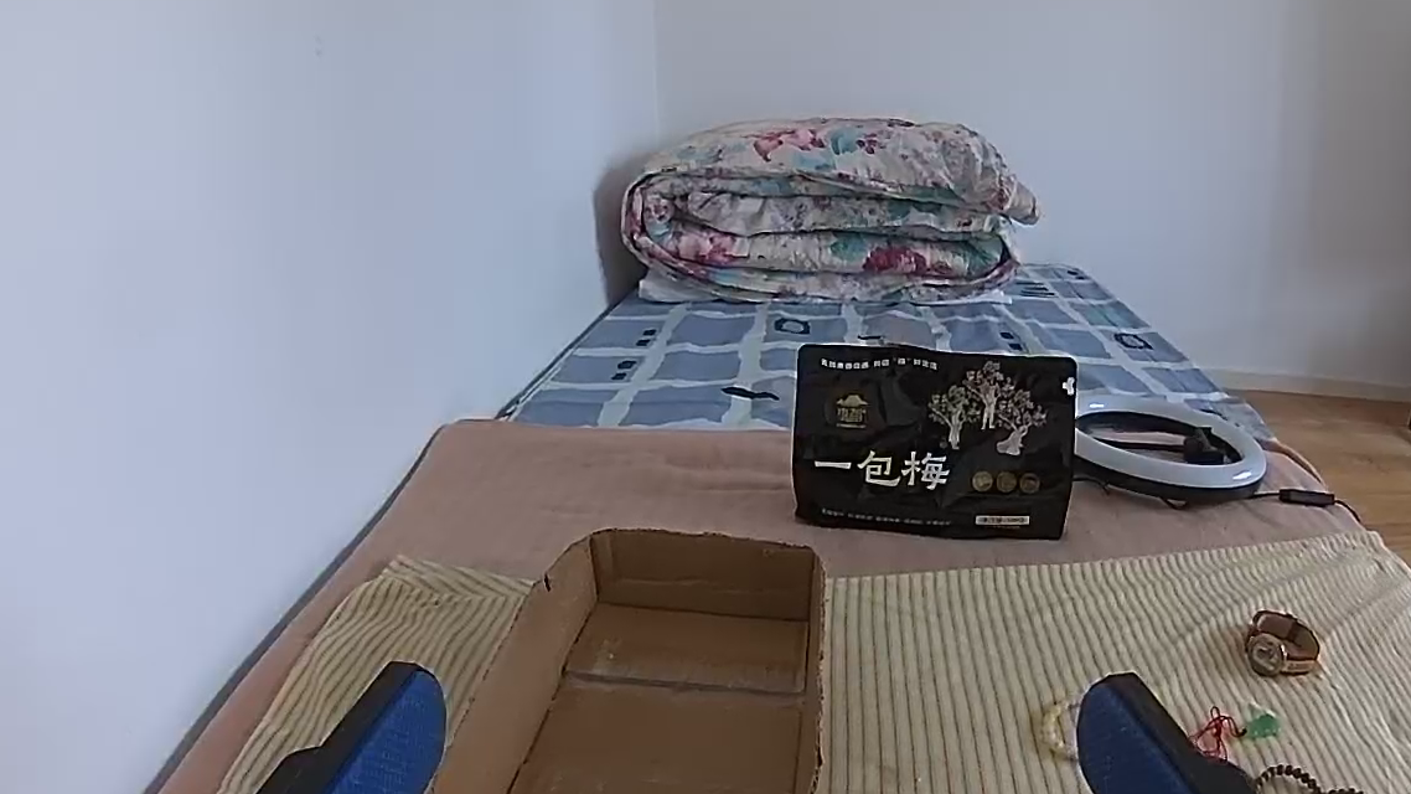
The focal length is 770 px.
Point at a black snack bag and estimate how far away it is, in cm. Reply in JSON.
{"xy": [906, 438], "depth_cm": 62.1}
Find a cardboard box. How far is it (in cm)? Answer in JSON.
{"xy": [630, 757], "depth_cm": 40.6}
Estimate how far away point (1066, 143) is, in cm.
162.4
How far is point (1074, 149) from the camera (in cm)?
163.1
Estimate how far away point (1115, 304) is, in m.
1.41
